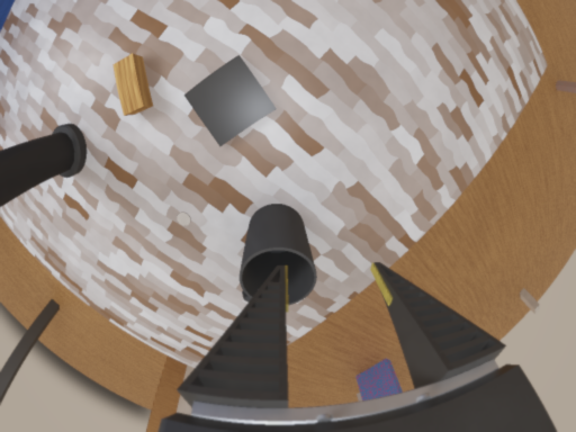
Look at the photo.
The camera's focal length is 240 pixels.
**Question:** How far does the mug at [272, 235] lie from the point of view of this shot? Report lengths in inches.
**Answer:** Somewhere near 9.7 inches.

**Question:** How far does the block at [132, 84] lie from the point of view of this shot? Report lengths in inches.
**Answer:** Somewhere near 8.6 inches.

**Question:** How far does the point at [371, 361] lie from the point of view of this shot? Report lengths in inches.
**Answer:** Somewhere near 73.0 inches.

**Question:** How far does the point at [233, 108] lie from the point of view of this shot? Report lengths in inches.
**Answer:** Somewhere near 10.3 inches.

